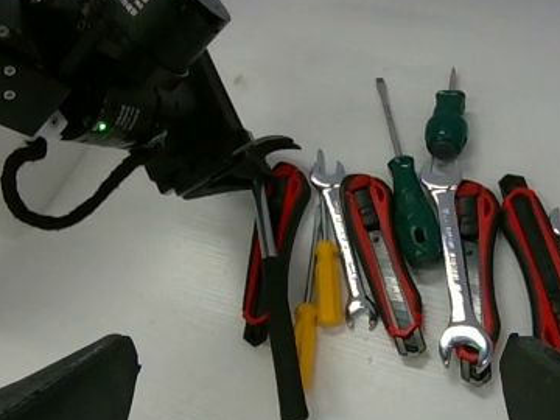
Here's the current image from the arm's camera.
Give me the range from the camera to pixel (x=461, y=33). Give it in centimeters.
about 55.8 centimeters
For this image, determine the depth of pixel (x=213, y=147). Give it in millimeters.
about 427 millimeters
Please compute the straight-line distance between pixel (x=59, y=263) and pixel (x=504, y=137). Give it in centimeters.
about 39.8 centimeters
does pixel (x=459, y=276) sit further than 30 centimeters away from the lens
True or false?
true
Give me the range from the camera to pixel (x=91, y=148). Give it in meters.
about 0.613 meters
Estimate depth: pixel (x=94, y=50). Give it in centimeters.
about 32.6 centimeters
